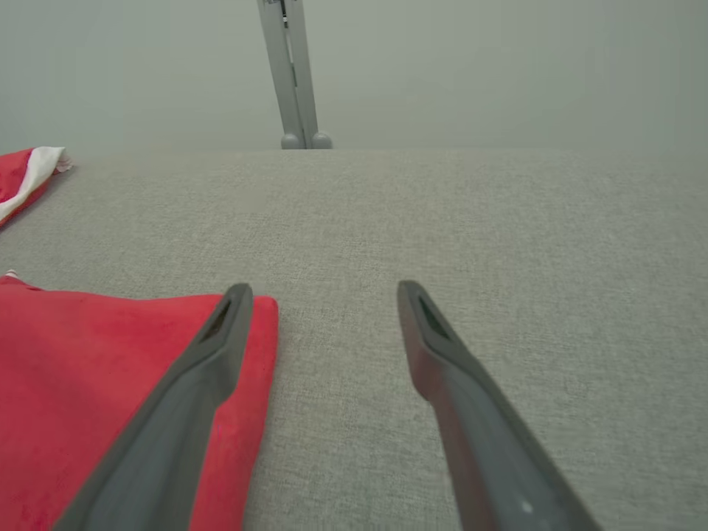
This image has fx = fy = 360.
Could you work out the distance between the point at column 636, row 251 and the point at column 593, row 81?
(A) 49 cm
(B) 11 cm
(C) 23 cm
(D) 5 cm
A
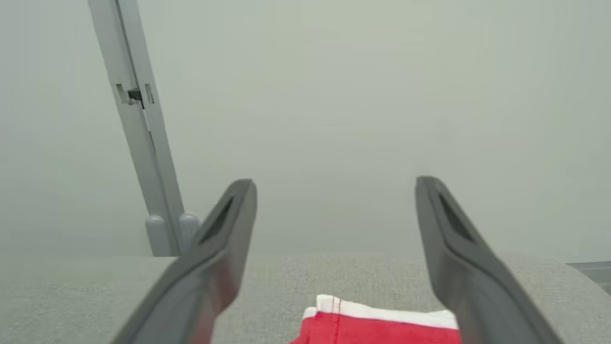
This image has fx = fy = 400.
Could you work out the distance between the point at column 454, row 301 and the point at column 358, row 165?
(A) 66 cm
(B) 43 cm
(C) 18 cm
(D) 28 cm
A
